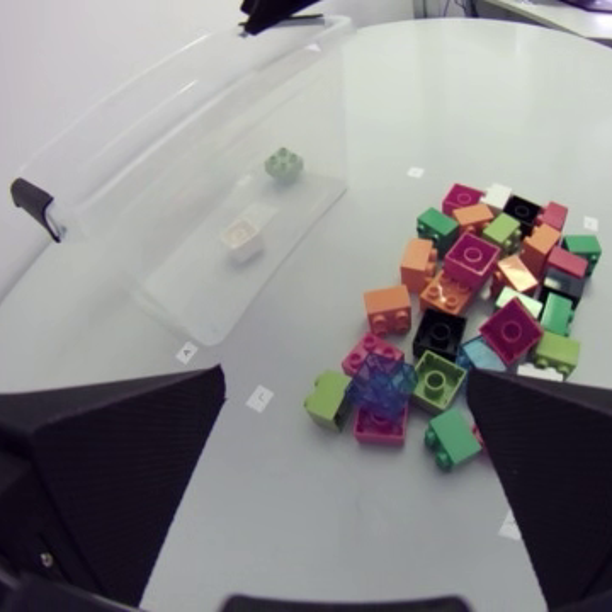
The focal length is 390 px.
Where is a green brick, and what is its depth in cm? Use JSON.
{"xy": [328, 408], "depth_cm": 22.8}
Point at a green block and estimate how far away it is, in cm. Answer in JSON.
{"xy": [449, 436], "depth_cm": 20.5}
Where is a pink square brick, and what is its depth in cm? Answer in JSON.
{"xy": [509, 330], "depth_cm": 23.1}
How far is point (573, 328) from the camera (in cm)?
26.2
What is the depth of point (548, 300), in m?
0.247
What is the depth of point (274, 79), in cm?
22.7
